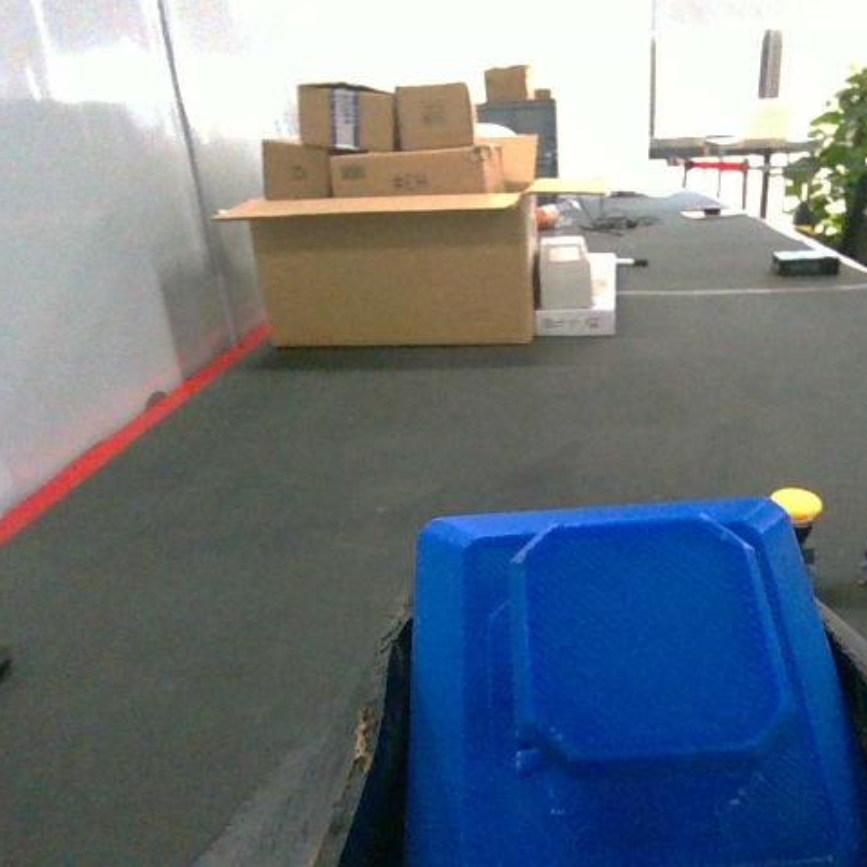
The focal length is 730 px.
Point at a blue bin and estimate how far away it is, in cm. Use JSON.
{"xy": [629, 699], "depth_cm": 7.1}
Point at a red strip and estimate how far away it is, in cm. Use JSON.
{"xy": [107, 450], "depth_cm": 93.3}
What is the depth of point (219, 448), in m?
0.90
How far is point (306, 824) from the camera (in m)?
0.06
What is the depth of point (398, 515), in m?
0.73
